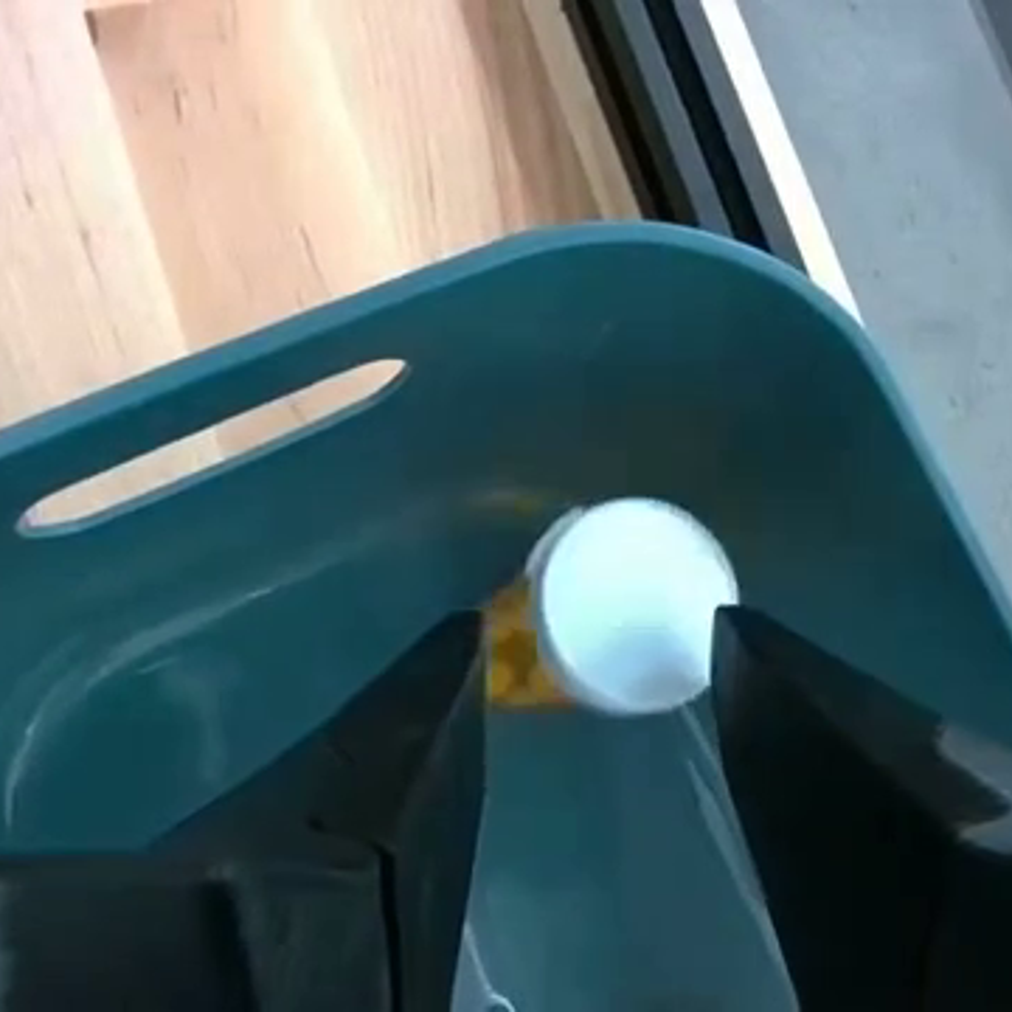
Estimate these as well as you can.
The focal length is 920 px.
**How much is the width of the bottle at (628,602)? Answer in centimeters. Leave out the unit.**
2.6

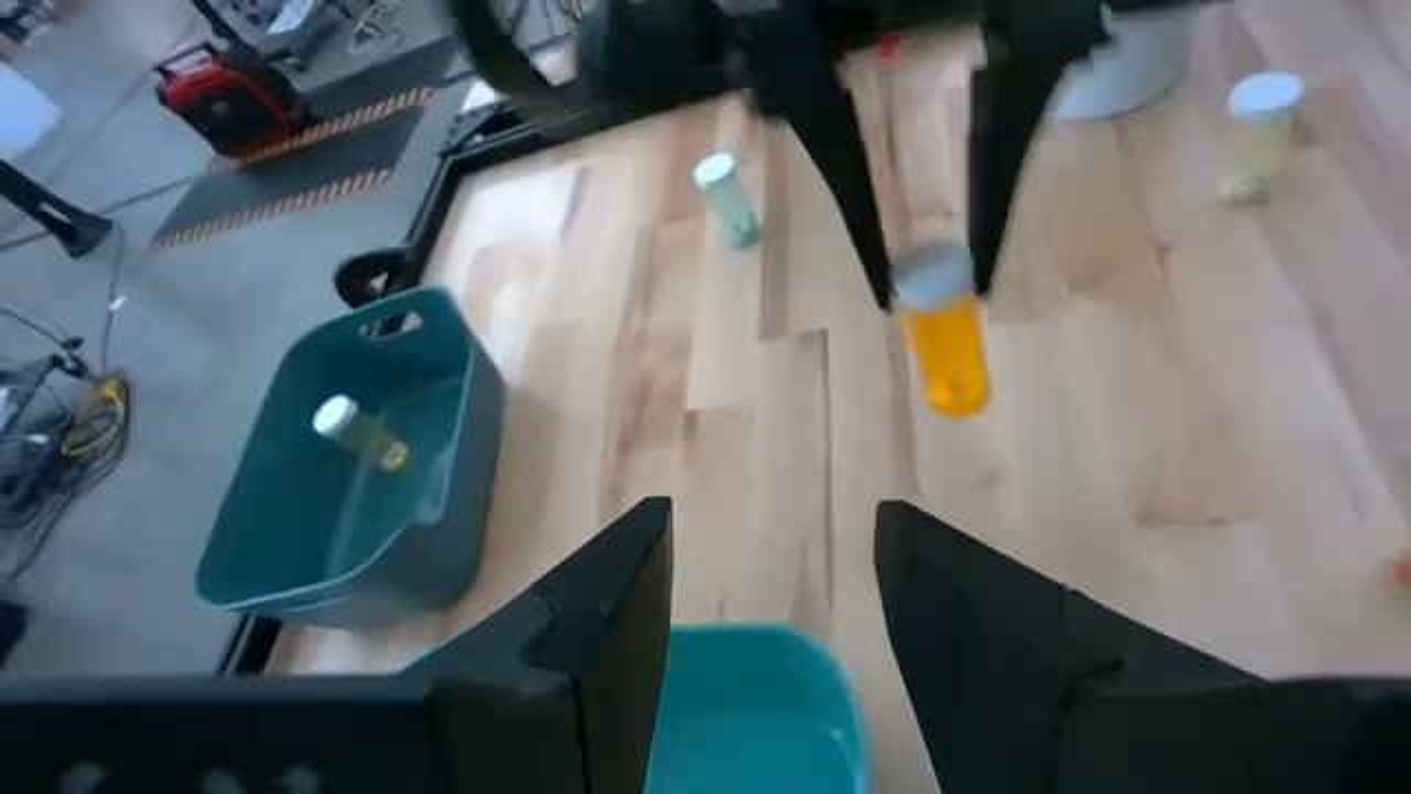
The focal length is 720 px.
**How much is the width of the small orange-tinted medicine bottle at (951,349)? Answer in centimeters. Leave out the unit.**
2.4

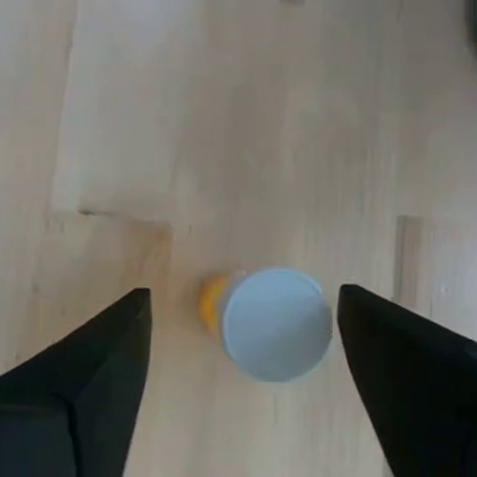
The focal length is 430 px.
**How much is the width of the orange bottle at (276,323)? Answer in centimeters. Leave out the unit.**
2.7

